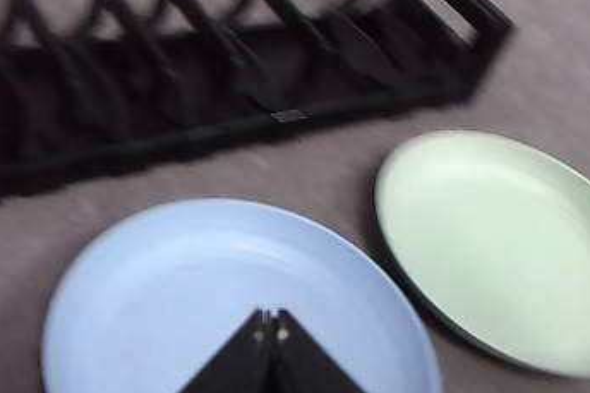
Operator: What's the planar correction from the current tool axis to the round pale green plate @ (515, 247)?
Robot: 16.5 cm to the right and 15.5 cm down
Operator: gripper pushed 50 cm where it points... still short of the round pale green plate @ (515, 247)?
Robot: No
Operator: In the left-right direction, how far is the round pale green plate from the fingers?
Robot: 16.5 cm to the right
